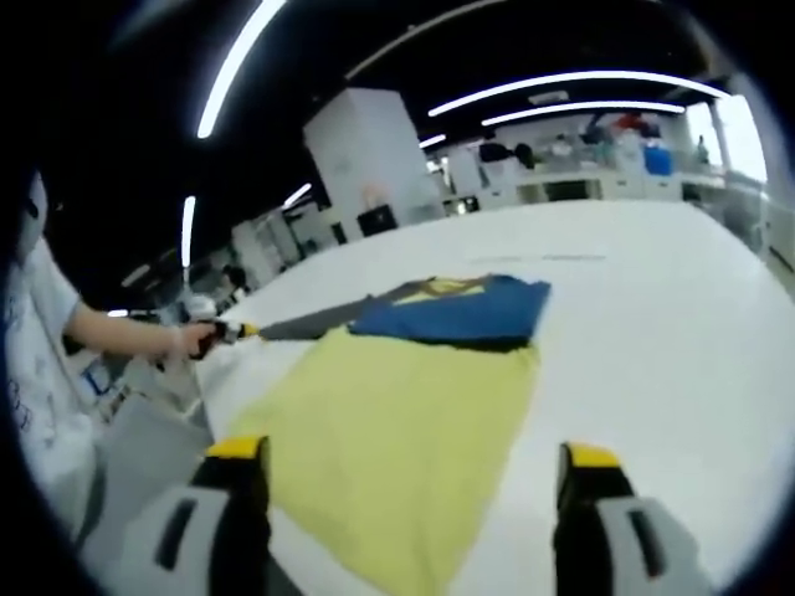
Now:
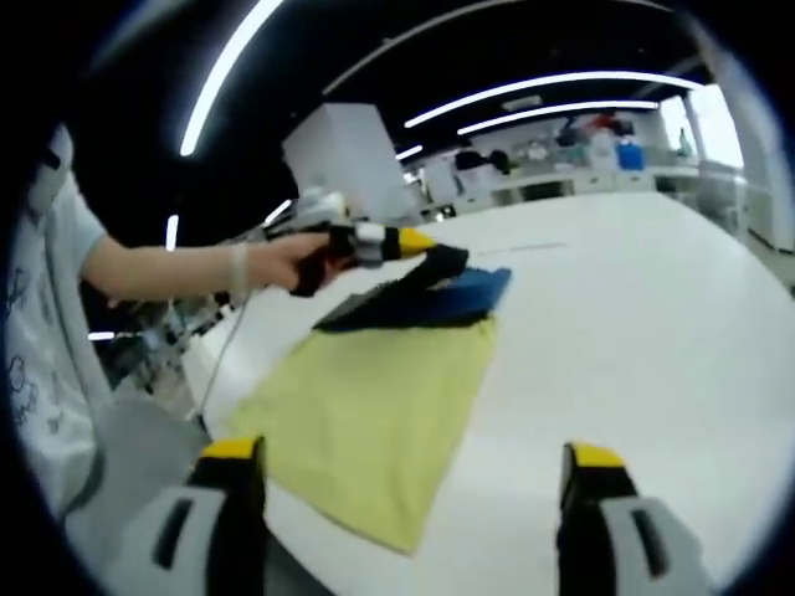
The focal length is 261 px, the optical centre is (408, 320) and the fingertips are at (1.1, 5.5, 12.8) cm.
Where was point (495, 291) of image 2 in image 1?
[535, 306]
